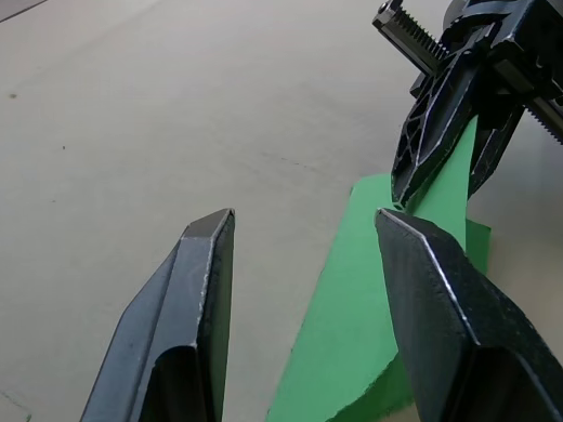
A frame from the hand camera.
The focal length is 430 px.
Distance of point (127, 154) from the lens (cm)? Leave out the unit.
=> 21.2
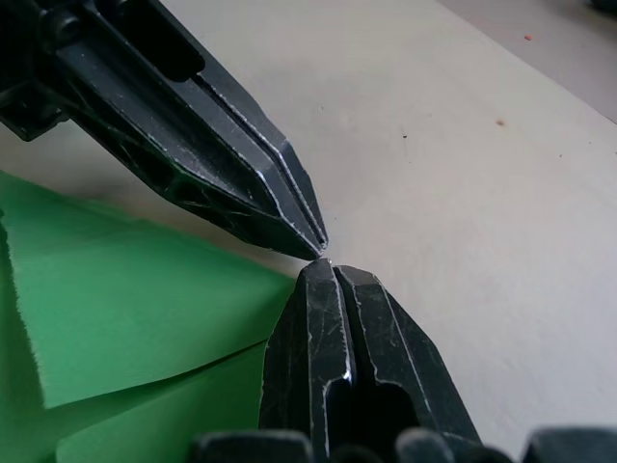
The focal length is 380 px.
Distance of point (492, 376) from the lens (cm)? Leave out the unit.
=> 9.8
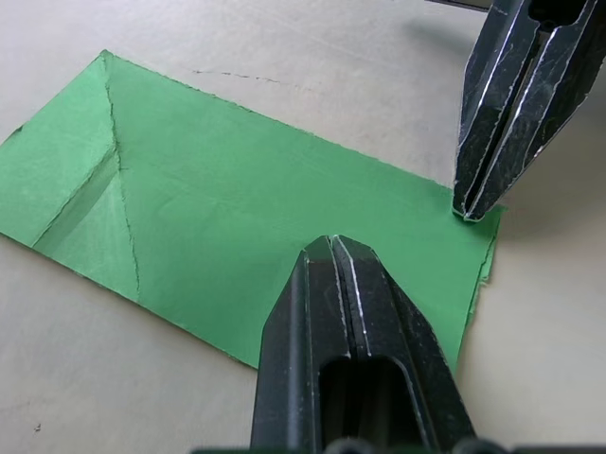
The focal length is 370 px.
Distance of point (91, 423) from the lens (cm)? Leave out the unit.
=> 8.4
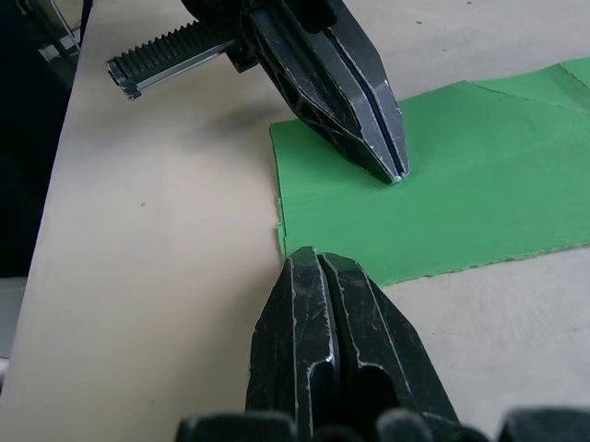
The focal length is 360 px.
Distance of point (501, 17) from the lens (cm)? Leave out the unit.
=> 16.4
